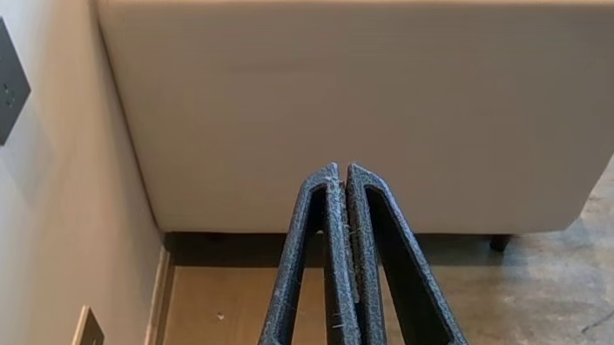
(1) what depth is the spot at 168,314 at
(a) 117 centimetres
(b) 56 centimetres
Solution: a
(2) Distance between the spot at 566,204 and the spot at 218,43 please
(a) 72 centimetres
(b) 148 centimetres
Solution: a
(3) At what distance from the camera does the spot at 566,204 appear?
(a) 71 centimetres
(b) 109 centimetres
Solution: b
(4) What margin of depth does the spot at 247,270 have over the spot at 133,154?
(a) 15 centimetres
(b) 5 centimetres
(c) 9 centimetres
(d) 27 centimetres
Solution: d
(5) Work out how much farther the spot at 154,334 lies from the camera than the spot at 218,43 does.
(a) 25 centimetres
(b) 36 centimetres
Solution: a
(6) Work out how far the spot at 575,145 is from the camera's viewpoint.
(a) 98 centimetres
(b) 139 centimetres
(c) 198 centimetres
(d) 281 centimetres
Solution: a
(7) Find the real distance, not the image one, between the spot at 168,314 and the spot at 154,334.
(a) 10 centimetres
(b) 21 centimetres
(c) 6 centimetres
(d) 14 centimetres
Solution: a
